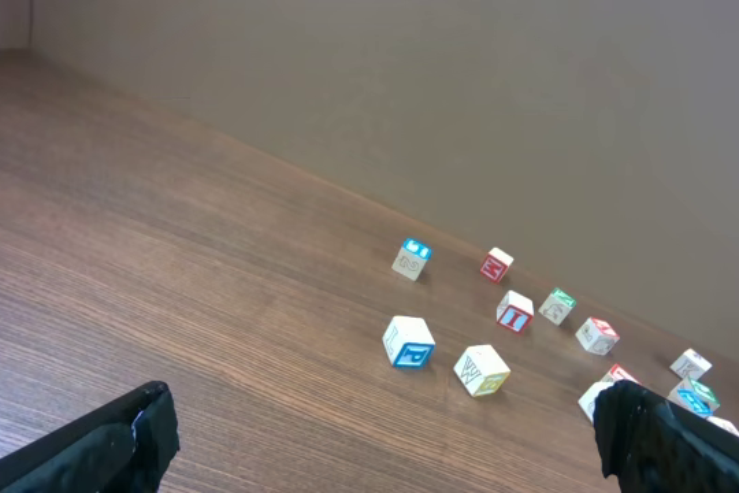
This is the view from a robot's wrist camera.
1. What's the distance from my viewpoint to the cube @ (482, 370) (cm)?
36.6 centimetres
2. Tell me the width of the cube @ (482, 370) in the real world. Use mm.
39 millimetres
